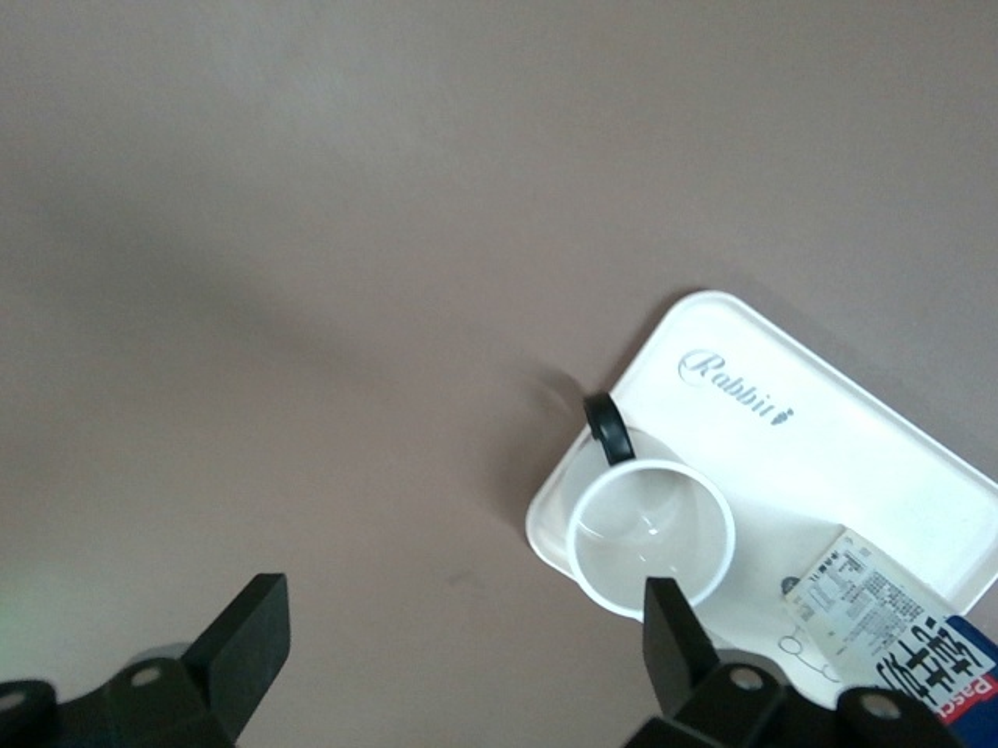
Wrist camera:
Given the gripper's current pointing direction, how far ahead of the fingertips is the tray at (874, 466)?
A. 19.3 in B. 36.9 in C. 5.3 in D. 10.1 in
D

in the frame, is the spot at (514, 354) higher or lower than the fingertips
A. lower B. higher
B

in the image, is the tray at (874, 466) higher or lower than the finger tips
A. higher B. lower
A

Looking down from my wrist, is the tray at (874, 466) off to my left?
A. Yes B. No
B

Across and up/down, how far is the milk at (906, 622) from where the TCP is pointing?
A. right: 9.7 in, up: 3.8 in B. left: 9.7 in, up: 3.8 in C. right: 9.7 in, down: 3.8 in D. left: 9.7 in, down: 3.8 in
C

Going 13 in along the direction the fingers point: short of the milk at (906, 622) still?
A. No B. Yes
A

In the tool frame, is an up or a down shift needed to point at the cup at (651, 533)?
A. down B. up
A

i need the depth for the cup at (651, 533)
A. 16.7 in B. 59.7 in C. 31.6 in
A

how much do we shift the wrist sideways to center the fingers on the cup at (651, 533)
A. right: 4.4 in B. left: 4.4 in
A

